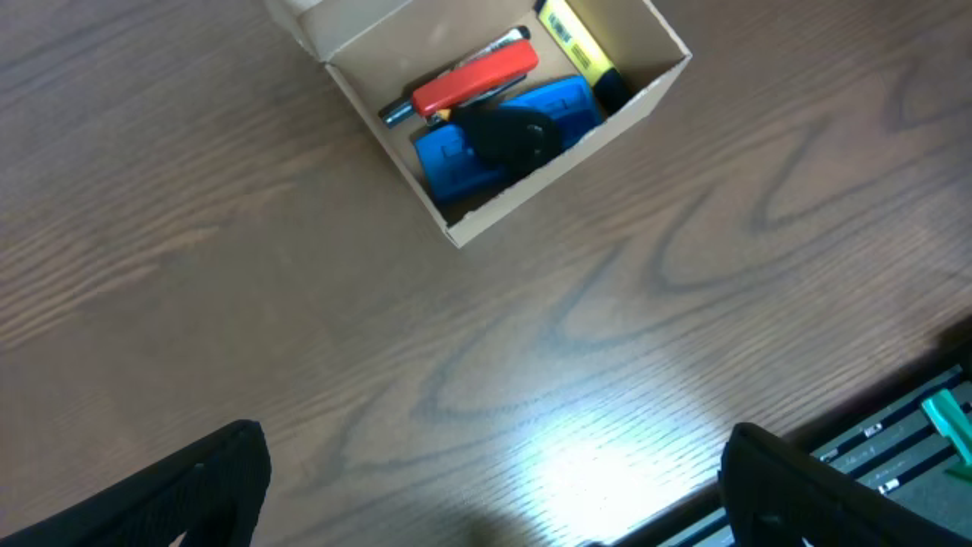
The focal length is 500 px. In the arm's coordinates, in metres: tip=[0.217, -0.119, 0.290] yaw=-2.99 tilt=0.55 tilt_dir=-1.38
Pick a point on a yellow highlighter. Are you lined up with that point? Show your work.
Yellow highlighter: pixel (571, 35)
Going straight down, the gripper lands at: (496, 351)
Error right in the image: about 0.059 m
Error up in the image: about 0.249 m
Image right, in the arm's axes = (cos(yaw), sin(yaw)) = (cos(-2.99), sin(-2.99)) = (-0.989, -0.151)
Image up, in the arm's axes = (-sin(yaw), cos(yaw)) = (0.151, -0.989)
Move = error right * image right + error up * image up = 0.059 * (-0.989, -0.151) + 0.249 * (0.151, -0.989) = (-0.021, -0.255) m
Target = tip + move = (0.217, -0.119) + (-0.021, -0.255) = (0.196, -0.374) m
Length of the move = sqrt((-0.021)^2 + (-0.255)^2) = 0.256 m
Lined up (within 0.02 m)? 0.256 >= 0.02, so no
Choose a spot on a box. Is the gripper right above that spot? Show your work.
Box: pixel (386, 43)
Going straight down, the gripper lands at: (496, 351)
Error right in the image: about -0.075 m
Error up in the image: about 0.211 m
Image right, in the arm's axes = (cos(yaw), sin(yaw)) = (cos(-2.99), sin(-2.99)) = (-0.989, -0.151)
Image up, in the arm's axes = (-sin(yaw), cos(yaw)) = (0.151, -0.989)
Move = error right * image right + error up * image up = -0.075 * (-0.989, -0.151) + 0.211 * (0.151, -0.989) = (0.106, -0.197) m
Target = tip + move = (0.217, -0.119) + (0.106, -0.197) = (0.323, -0.316) m
Length of the move = sqrt(0.106^2 + (-0.197)^2) = 0.224 m
Lined up (within 0.02 m)? 0.224 >= 0.02, so no
